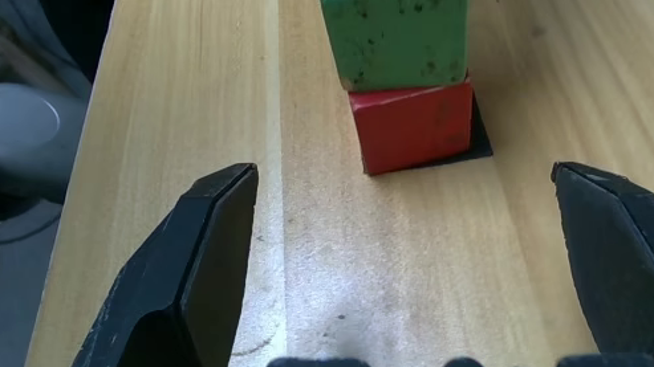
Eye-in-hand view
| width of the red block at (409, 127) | 3.9cm |
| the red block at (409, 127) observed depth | 17.9cm |
